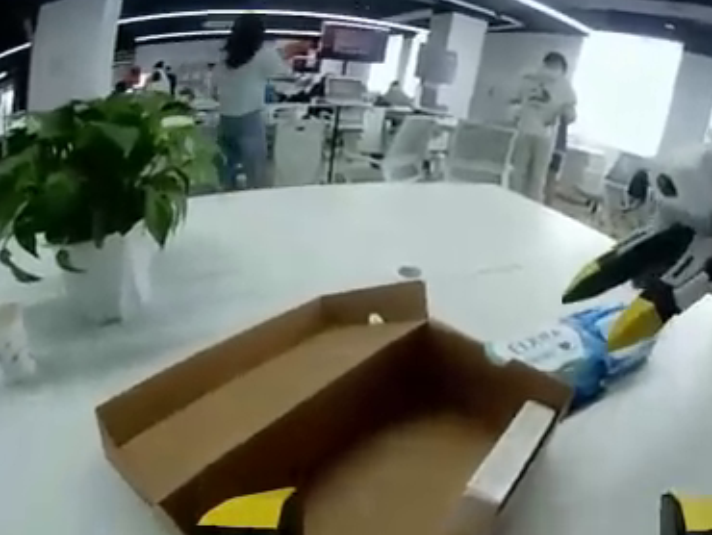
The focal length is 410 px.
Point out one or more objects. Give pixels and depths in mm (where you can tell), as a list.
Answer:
- brown cardboard shoe box [343,383]: 309 mm
- pale long strip [510,455]: 258 mm
- potted plant [99,189]
- small white cup [10,341]

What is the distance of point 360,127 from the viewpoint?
4.429 meters

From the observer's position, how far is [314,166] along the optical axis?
329.2cm

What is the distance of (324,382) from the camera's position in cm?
30.3

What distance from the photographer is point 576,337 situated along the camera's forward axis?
1.299 feet

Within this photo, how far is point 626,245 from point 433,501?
28.1 centimetres

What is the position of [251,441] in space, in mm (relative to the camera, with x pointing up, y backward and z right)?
(-108, -245, -74)

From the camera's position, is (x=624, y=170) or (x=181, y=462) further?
(x=624, y=170)

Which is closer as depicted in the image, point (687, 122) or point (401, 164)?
point (401, 164)

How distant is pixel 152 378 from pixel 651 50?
6163 millimetres

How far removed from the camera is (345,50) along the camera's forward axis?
10.424ft

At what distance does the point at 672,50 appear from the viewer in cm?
363.6

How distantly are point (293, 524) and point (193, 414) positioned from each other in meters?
0.266

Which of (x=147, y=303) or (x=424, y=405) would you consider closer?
(x=424, y=405)

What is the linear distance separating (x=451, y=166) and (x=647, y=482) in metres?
2.736

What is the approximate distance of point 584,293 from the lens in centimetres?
32.2

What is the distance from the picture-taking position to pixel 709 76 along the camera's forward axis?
10.803ft

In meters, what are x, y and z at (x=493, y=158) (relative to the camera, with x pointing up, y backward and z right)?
(0.828, -2.837, 0.973)
